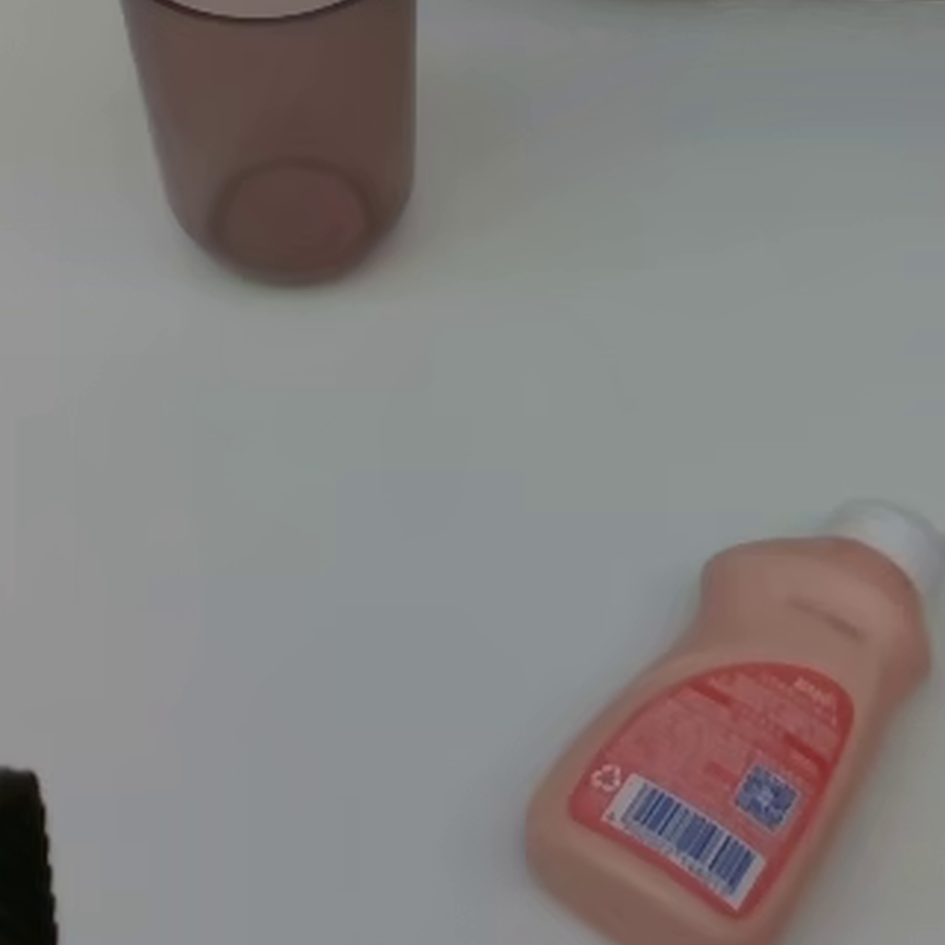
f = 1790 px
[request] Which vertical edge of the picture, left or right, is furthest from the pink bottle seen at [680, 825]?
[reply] left
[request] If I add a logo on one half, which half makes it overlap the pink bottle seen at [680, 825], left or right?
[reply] right
